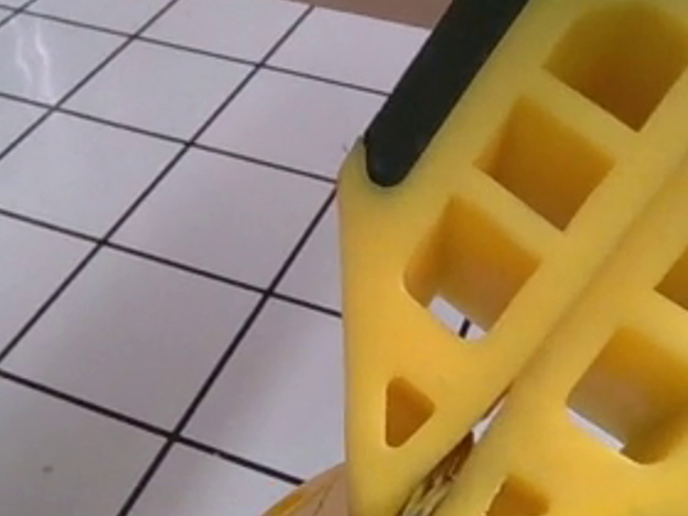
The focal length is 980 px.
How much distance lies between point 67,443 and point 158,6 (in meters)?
0.40

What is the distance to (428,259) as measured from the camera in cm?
10.2

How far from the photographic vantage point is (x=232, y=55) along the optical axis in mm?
675

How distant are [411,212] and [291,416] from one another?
0.35 m

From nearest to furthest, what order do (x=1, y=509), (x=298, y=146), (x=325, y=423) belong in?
(x=1, y=509), (x=325, y=423), (x=298, y=146)

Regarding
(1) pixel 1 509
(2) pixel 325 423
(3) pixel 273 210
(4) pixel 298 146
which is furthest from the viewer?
(4) pixel 298 146

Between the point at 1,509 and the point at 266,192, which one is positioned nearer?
the point at 1,509

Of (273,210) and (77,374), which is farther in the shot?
(273,210)

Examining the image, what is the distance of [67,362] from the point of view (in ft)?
1.51

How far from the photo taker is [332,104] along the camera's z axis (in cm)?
63.2

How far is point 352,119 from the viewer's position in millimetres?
618

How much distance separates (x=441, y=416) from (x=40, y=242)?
0.47m

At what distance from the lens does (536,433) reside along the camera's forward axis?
0.09 metres

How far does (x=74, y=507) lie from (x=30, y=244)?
17.5cm

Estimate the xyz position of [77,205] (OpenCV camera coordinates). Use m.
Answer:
(-0.152, -0.030, 0.549)

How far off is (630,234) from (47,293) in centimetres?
44.3

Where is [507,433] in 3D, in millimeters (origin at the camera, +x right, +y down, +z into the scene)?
(16, 17, 94)

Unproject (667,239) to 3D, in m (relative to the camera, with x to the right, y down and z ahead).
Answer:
(0.029, -0.002, 0.089)

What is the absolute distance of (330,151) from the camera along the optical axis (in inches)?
23.32

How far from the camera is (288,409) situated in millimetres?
445

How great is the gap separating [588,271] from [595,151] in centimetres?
1.1

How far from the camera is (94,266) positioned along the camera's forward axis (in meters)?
0.51

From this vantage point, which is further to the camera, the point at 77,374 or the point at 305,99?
the point at 305,99
